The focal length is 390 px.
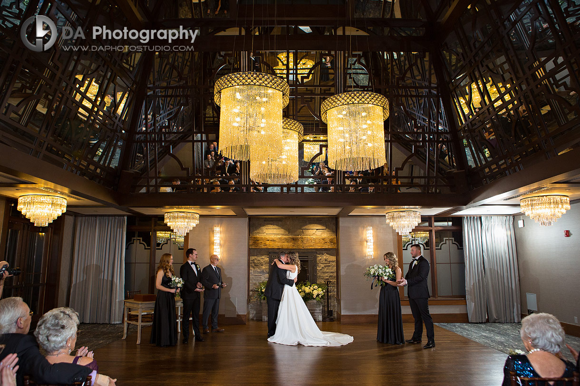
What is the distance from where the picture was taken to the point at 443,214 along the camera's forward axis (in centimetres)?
938

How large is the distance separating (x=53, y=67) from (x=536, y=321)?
5961 millimetres

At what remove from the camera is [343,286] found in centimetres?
924

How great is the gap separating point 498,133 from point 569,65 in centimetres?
194

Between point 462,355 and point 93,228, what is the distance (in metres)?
8.34

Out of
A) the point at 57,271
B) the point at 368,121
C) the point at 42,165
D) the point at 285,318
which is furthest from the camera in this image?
the point at 57,271

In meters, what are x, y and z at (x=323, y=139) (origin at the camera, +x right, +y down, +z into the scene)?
(0.82, -1.29, 9.50)

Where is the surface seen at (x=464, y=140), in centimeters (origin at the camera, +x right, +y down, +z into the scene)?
(341, -103, 769)

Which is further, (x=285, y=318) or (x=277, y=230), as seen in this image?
(x=277, y=230)

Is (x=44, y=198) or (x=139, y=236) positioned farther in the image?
(x=139, y=236)

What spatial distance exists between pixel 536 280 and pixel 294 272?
5.71 meters

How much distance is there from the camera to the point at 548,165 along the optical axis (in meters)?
5.25

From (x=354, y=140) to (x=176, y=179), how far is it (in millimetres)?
4810

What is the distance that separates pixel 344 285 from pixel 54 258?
21.8 feet

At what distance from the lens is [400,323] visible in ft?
22.7

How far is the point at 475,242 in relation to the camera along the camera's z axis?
951 centimetres

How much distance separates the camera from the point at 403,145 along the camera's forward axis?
10.4 m

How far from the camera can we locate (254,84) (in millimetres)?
4062

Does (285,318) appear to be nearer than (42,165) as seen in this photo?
No

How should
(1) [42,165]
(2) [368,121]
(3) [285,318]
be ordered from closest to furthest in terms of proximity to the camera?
1. (2) [368,121]
2. (1) [42,165]
3. (3) [285,318]

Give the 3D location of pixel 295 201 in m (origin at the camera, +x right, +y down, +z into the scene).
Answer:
(0.11, 0.16, 7.81)

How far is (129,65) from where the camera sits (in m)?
7.11

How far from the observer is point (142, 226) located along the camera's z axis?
10.1 metres
